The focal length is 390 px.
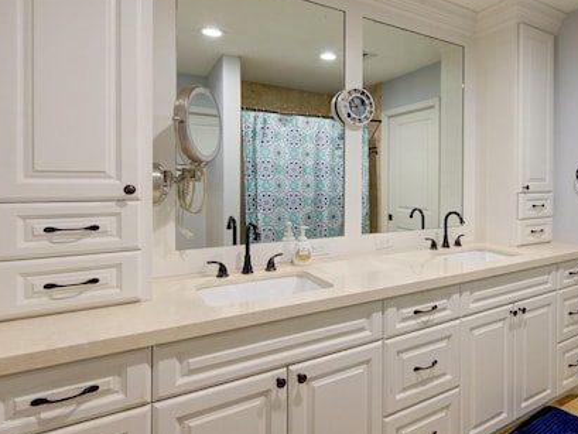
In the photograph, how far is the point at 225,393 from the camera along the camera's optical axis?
1.30 m

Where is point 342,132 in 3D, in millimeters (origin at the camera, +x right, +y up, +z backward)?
(310, 483, -2146)

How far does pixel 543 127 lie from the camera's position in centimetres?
234

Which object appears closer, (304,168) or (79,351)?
(79,351)

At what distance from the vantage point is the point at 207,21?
181cm

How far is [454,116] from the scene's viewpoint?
2.47 meters

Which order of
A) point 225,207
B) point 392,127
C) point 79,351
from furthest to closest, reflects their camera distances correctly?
point 392,127
point 225,207
point 79,351

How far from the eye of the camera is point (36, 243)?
132 centimetres

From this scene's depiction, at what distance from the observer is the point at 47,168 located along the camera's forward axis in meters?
1.30

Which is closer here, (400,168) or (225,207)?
(225,207)

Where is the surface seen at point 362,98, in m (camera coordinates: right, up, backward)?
(0.42, 0.68, -2.12)

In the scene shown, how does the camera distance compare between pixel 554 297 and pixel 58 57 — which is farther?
pixel 554 297

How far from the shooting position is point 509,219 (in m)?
2.35

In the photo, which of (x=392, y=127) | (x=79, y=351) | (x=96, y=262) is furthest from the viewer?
(x=392, y=127)

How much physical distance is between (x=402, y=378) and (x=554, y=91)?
2168 mm

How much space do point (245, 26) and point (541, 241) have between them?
2.25 meters

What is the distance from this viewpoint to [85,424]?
3.85ft

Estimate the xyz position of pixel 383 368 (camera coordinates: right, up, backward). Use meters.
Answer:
(0.38, -0.59, -1.56)

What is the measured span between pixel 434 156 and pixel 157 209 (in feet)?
5.52

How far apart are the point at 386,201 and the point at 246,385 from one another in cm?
136

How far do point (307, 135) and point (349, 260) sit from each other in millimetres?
720

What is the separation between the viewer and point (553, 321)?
2.08 metres

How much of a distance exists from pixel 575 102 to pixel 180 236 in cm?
253
